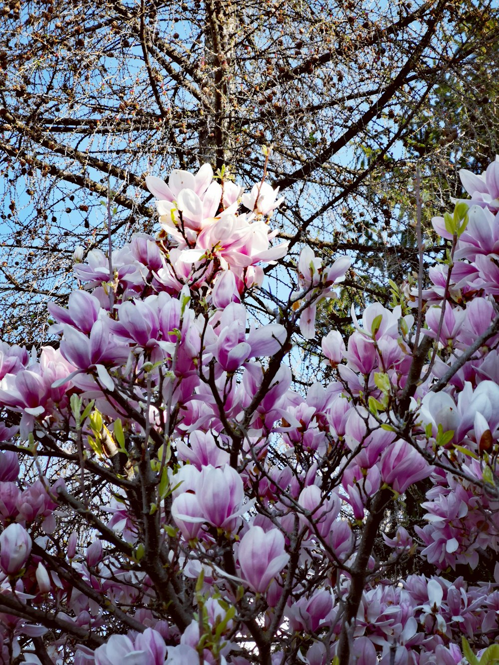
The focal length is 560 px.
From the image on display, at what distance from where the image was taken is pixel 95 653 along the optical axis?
0.98 m

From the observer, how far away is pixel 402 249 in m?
3.54

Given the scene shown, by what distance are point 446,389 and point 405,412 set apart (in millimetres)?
398

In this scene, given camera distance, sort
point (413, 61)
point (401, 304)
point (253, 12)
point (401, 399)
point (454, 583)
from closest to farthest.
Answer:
point (401, 399) < point (401, 304) < point (454, 583) < point (413, 61) < point (253, 12)

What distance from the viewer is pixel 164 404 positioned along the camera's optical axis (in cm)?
130

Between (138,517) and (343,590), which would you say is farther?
(343,590)

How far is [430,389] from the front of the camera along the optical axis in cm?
127

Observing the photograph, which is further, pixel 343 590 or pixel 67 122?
pixel 67 122

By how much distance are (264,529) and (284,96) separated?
283 centimetres

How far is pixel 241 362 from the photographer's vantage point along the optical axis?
1203mm

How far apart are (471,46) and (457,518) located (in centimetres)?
283

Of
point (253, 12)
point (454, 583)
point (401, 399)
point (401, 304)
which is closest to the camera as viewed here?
point (401, 399)

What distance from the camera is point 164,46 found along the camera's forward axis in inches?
146

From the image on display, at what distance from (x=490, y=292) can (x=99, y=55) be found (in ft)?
8.95

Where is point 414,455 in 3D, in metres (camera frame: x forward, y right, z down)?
(1.25, 0.37, 0.27)

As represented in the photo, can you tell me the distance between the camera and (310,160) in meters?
3.38

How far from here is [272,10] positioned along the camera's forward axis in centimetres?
364

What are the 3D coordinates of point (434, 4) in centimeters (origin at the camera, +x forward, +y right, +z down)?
(372, 122, -217)

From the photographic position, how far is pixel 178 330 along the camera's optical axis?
3.84 ft

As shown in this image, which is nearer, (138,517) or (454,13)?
(138,517)

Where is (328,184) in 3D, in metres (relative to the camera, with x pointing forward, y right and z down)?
(3.48, 0.49, -0.91)

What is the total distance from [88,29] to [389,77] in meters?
1.88

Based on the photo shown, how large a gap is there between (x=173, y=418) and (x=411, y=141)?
3043mm
